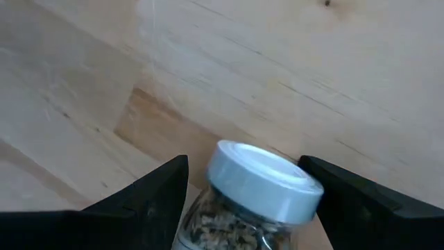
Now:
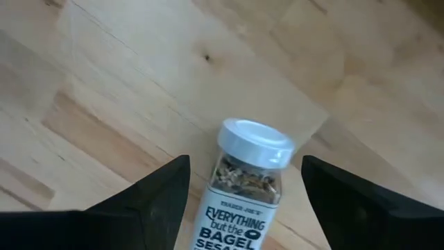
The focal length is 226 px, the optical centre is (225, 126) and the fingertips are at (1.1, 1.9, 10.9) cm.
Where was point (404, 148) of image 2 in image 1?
out of view
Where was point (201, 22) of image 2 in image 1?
out of view
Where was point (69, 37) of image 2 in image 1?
[150, 18]
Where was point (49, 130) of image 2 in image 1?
[121, 140]
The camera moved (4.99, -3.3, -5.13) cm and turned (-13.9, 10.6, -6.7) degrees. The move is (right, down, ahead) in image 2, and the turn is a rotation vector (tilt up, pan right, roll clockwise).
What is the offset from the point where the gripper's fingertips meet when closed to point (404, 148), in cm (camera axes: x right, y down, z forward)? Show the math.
Match in image 1: out of view, so can't triangulate
Depth by eye: about 16.3 cm
Right of the camera: about 13.1 cm
Down from the camera: about 1.6 cm
Offset = (right, down, depth) - fingertips = (13.1, 1.6, 16.3) - (1.1, 1.9, 10.9) = (12.0, -0.3, 5.4) cm
Would closing now pinch that exact spot? no
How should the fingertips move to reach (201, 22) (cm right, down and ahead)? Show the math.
Match in image 1: out of view, so can't triangulate
Depth by eye: about 14.4 cm
Right of the camera = (x - centre x) * depth / focal length = (201 - 225) * 14.4 / 226 = -1.5 cm
Down from the camera = (y - centre y) * depth / focal length = (22 - 126) * 14.4 / 226 = -6.6 cm
Offset = (right, down, depth) - fingertips = (-1.5, -6.6, 14.4) - (1.1, 1.9, 10.9) = (-2.6, -8.5, 3.5) cm
Would closing now pinch that exact spot? no
